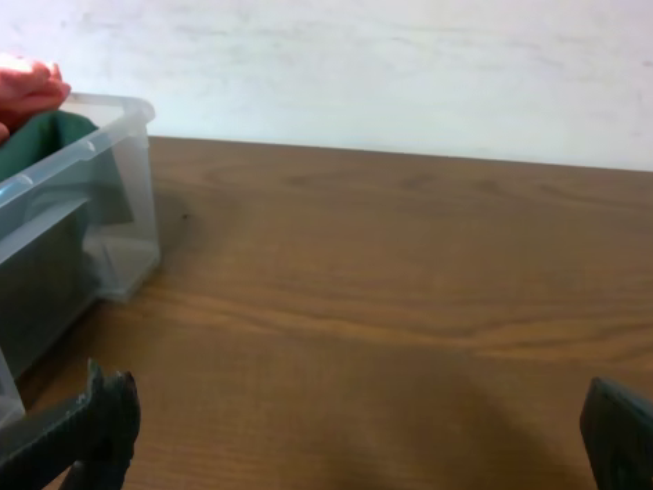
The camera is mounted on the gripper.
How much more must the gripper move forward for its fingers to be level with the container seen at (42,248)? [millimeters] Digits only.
176
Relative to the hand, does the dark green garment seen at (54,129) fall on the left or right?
left
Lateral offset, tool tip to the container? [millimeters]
197 left
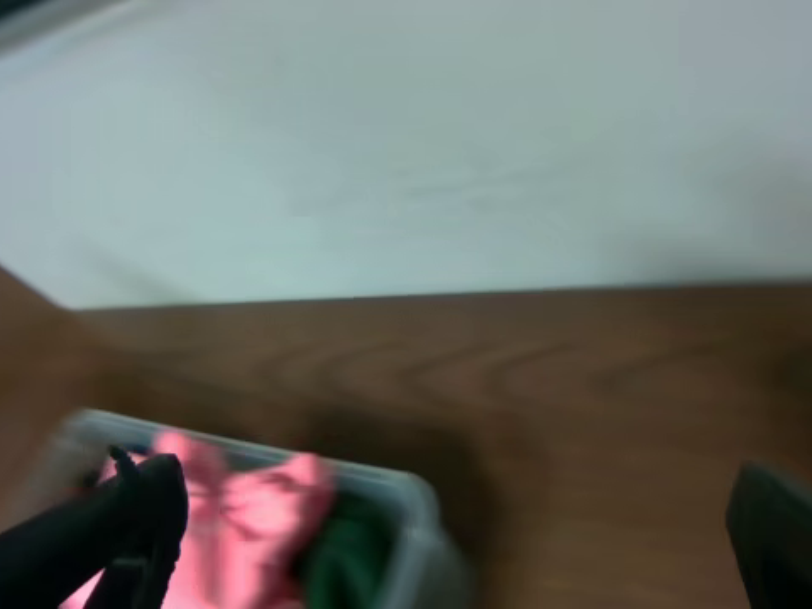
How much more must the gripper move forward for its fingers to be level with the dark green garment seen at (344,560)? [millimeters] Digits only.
162
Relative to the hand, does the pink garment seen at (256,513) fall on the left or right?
left
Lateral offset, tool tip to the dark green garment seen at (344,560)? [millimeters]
69 left
